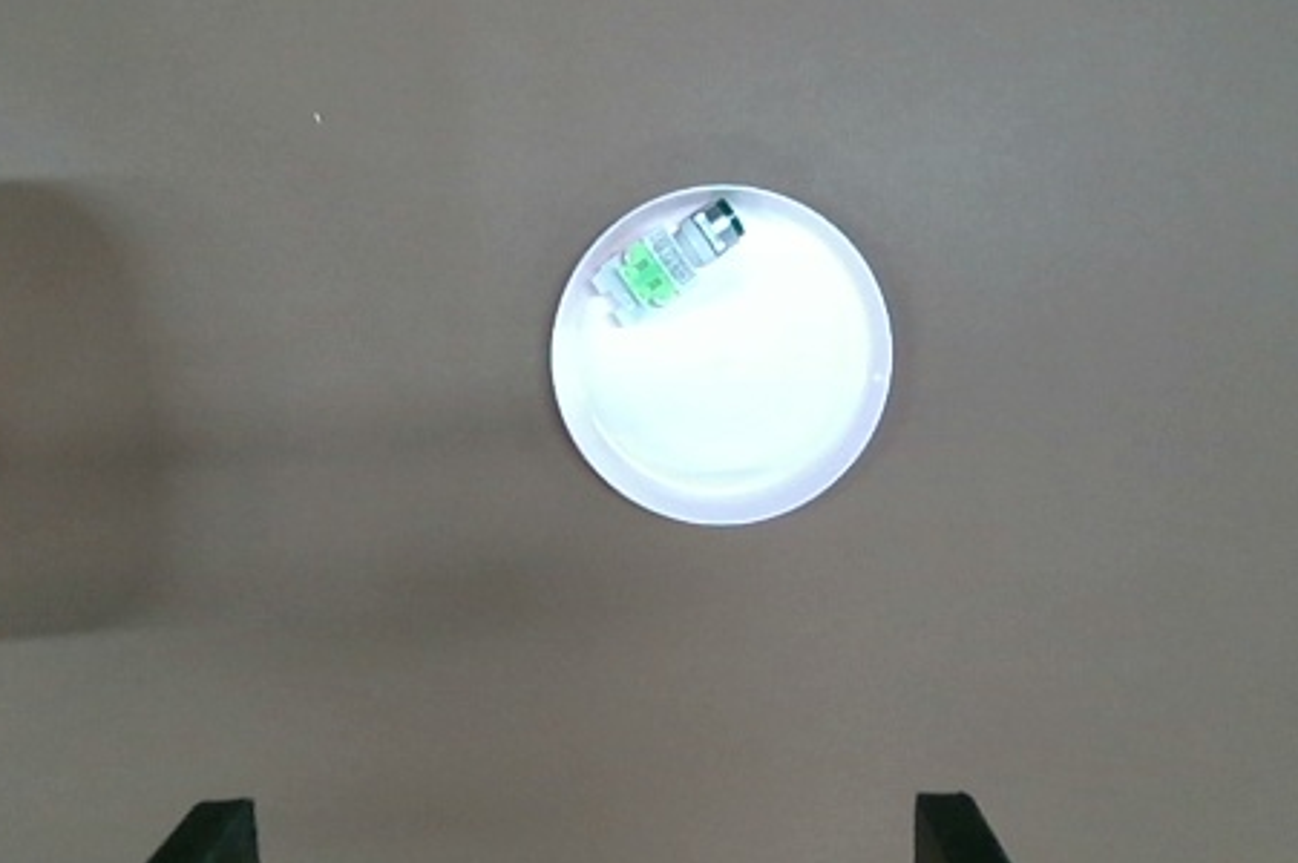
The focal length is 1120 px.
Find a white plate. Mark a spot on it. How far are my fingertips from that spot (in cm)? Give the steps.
Where the fingertips would meet: pixel (586, 818), depth ≈ 16.4 cm
White plate: pixel (741, 427), depth ≈ 62.4 cm
Ahead = object depth − fingertip depth = 62.4 − 16.4 = 46.0 cm
Right of the fingertips ≈ 5.6 cm
Down from the fingertips ≈ -5.2 cm
Straight-line distance = √(ahead² + right² + down²) = √(46.0² + 5.6² + (-5.2)²) = 46.6 cm
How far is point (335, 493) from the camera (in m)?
0.633
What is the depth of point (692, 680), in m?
0.645
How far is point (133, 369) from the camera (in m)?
0.624
